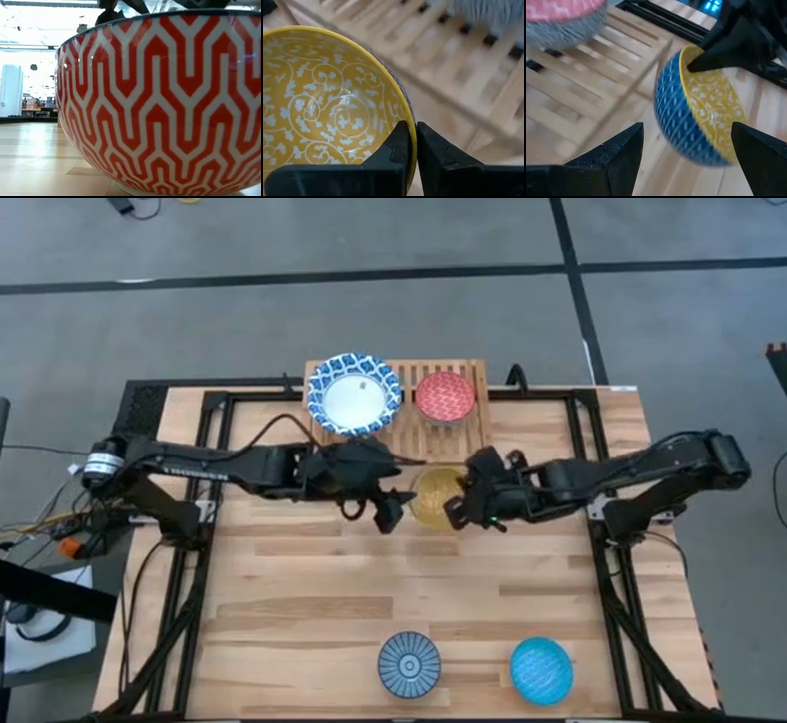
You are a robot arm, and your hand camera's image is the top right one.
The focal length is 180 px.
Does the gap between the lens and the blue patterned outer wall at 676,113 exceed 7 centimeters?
Yes
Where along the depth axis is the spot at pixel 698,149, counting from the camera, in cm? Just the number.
14.3
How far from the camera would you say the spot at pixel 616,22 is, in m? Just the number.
0.272
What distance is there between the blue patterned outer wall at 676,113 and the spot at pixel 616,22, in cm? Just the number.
19.5
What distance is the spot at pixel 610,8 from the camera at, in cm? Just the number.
28.9
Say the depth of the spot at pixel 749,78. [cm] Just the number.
50.4
